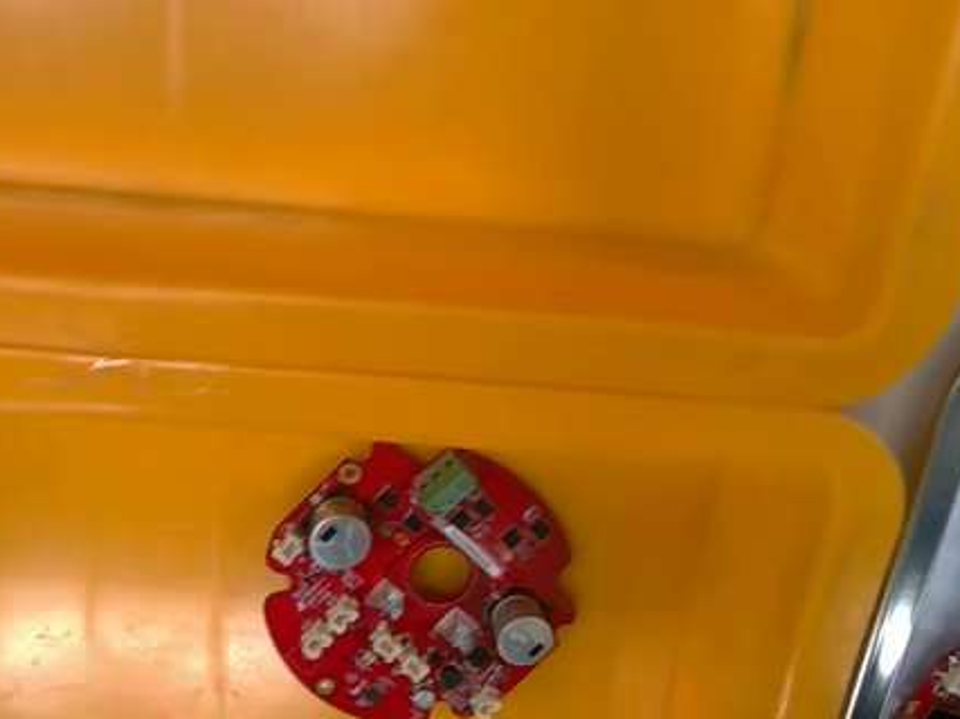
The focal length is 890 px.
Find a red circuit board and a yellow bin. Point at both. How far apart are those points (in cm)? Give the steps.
Red circuit board: pixel (372, 639), depth ≈ 26.4 cm
Yellow bin: pixel (617, 120), depth ≈ 22.5 cm
Gap across the image ≈ 15.8 cm
Depth gap = 26.4 - 22.5 = 3.9 cm
Total distance = sqrt(gap across the image^2 + depth gap^2) = sqrt(15.8^2 + 3.9^2) = 16.3 cm
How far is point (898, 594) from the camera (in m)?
0.253
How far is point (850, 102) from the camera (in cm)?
19.6
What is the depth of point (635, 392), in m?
0.183
